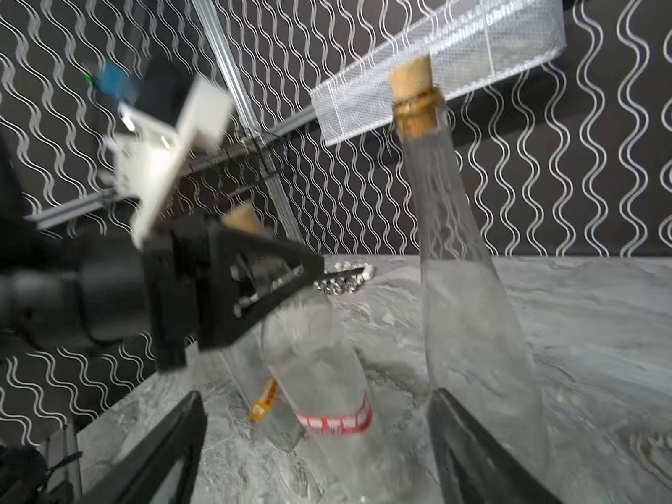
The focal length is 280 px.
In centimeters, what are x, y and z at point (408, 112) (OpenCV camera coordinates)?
(3.9, -7.2, 15.7)

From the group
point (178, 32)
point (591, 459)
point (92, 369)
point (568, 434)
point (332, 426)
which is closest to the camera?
point (332, 426)

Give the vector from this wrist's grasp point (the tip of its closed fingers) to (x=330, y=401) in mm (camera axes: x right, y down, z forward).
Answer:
(1, 53, 112)

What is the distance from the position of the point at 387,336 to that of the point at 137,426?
1.588 ft

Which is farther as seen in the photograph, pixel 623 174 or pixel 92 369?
pixel 92 369

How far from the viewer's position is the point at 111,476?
60 mm

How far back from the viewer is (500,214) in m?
0.596

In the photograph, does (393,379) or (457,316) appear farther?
(393,379)

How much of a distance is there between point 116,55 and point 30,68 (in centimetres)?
17.4

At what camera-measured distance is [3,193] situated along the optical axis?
0.114 metres

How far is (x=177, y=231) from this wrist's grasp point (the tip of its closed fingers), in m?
0.108

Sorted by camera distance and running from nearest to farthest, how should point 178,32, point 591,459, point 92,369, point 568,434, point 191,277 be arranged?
1. point 191,277
2. point 591,459
3. point 568,434
4. point 92,369
5. point 178,32

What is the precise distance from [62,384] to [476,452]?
0.829 meters

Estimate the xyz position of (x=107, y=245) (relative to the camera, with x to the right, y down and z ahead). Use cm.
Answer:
(-12.4, -0.4, 14.5)

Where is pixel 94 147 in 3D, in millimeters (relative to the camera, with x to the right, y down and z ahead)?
(-555, -224, 606)

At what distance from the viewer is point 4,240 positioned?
11.8 centimetres

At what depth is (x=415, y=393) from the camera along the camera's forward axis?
1.257ft

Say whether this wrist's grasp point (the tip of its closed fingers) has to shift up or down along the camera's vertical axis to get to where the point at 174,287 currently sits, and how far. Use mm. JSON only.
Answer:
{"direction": "up", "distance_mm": 34}

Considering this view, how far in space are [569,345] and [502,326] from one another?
0.276 m

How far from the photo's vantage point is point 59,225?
22.15 inches

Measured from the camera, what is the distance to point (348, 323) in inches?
22.23

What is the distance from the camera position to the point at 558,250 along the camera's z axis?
561mm

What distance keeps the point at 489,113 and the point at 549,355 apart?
393 millimetres

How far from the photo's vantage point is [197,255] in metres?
0.143

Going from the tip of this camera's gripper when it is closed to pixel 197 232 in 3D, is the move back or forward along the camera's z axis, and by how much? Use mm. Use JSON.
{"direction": "forward", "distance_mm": 47}

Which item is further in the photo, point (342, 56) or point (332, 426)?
point (342, 56)

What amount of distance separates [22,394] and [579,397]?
918 mm
